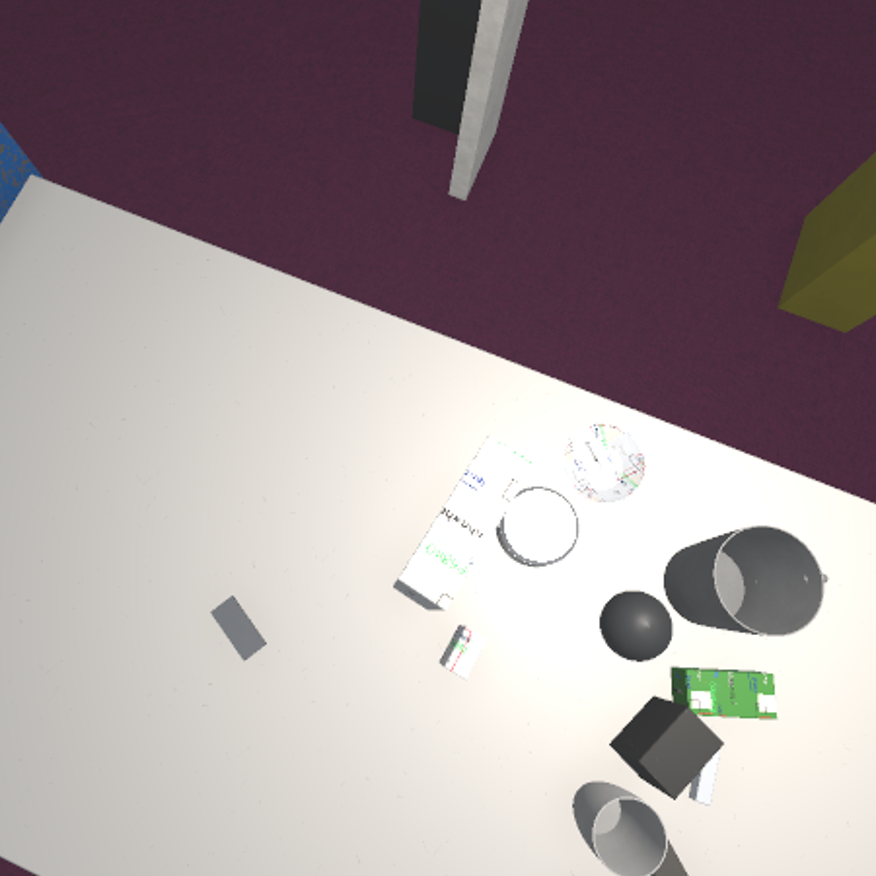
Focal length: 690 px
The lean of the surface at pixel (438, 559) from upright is 90°.
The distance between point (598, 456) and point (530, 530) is 128 mm.
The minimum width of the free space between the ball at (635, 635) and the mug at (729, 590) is 19 mm.
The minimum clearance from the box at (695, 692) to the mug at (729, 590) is 41 mm.
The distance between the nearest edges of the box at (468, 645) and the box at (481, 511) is 36 mm.
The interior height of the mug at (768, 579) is 127 mm.
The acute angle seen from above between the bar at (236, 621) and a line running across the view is 51°.
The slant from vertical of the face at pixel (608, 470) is 90°.
